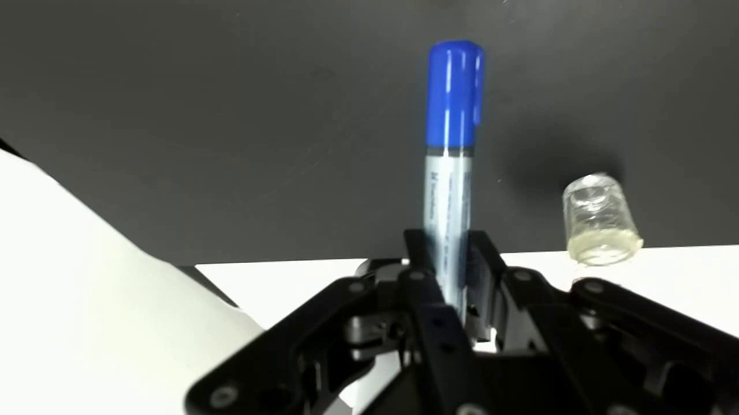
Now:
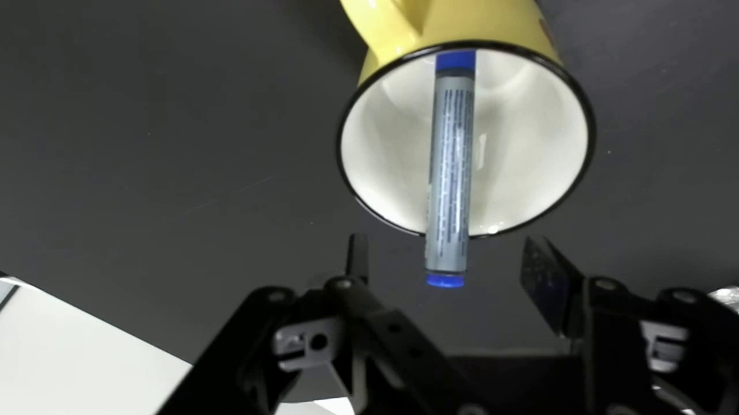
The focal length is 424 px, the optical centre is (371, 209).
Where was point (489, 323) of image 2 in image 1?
[389, 182]
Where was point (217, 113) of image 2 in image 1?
out of view
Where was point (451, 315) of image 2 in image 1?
[356, 167]
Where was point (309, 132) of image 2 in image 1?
out of view
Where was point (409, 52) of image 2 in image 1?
out of view
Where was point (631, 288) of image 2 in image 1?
[519, 159]
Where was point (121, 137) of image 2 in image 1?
out of view
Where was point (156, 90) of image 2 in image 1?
out of view
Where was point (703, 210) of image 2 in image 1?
[595, 73]
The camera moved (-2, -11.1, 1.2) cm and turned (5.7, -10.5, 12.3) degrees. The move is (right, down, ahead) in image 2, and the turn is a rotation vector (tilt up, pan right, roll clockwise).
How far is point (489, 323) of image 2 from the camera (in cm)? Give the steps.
Same point in image 1: (389, 182)
Lens distortion: small
Corrected for the turn = (389, 182) rotated by (-5.7, 10.5, -12.3) degrees = (466, 212)
Disparity in y = 212 - 323 = -111 px
Pixels from centre = 212 - 209 = 3 px
Depth = (focal length · move down - pixels from centre · move ahead) / disparity = (424 · (-11.1) - 3 · 1.2) / (-111) = (-4706.4 - 3.6) / (-111) = -4710 / (-111) = 42.4 cm
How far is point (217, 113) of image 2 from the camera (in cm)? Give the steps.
Same point in image 1: out of view, so can't triangulate
Estimated depth ≈ 26.5 cm
